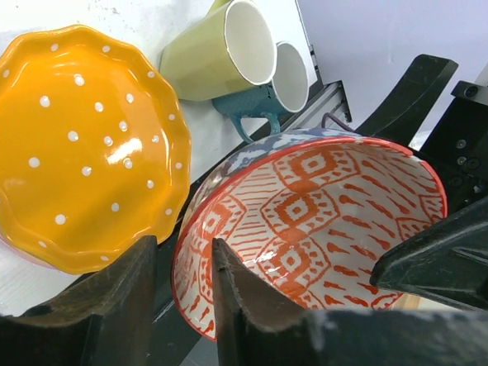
Q1. If the orange dotted plate @ (80, 148) were knocked straight sideways toward the closer of the photo's left and right edges, which edge would it head for, left or right?
A1. Left

Q2. If the image were rotated a full 360 degrees, which side would the patterned bowl @ (335, 196) be on, left or right?
A2. Right

Q3. Which way does the patterned bowl @ (335, 196) travel if it's shoved outward, away from the photo's middle, left or right?
A3. Right

